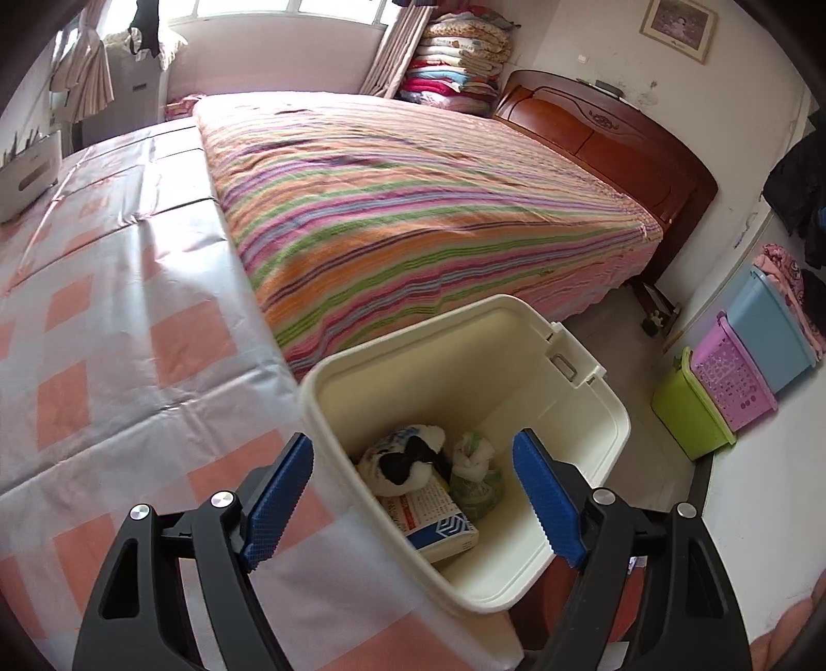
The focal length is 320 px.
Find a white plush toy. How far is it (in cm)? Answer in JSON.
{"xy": [397, 467], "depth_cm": 25.1}
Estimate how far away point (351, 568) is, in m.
0.117
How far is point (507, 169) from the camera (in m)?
0.675
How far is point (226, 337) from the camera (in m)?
0.175
